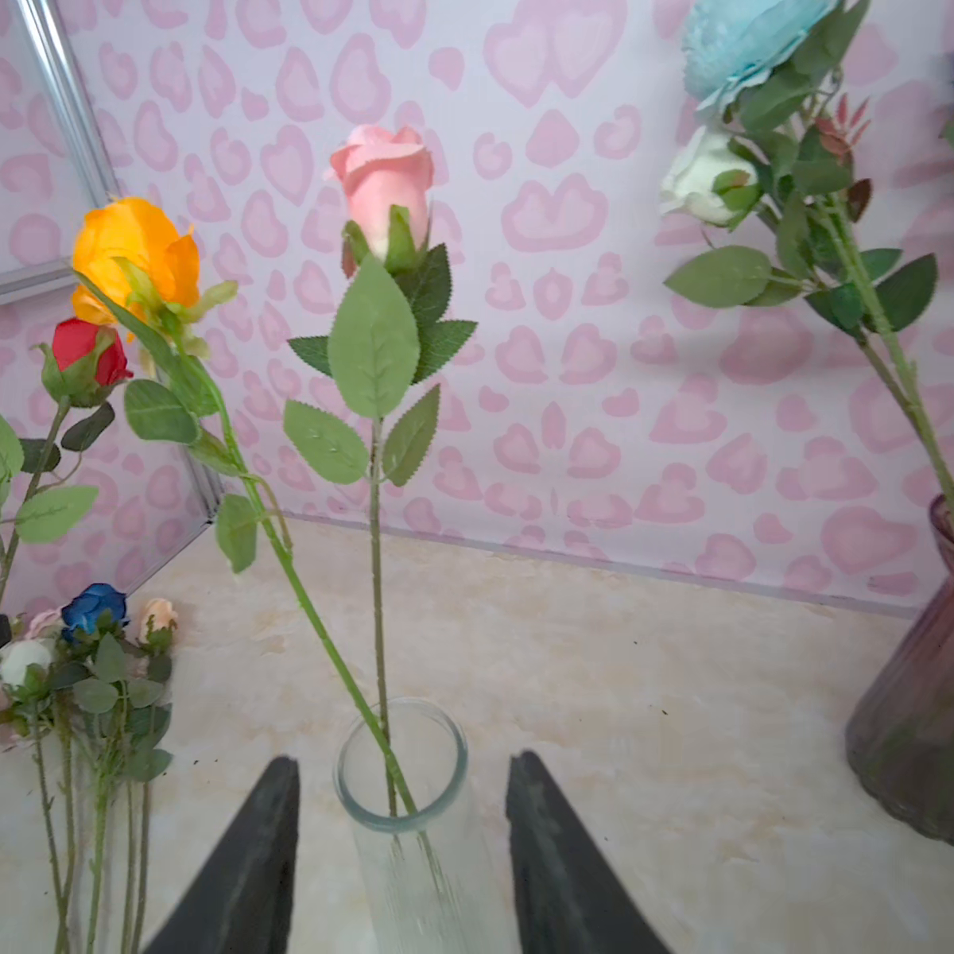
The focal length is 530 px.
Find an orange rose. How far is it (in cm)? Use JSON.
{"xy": [126, 230], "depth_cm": 26.8}
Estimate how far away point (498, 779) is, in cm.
44.9
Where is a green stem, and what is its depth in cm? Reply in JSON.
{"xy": [841, 233], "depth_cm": 31.3}
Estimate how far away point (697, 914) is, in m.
0.352
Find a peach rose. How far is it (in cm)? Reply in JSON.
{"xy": [385, 167], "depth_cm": 23.5}
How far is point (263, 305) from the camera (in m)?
0.728
